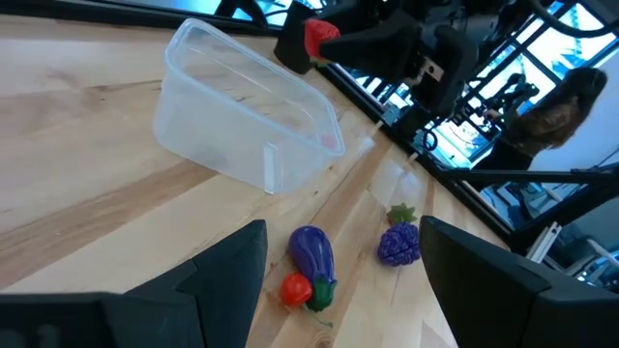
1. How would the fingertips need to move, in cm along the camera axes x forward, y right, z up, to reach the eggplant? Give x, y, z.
[16.5, -1.2, -4.6]
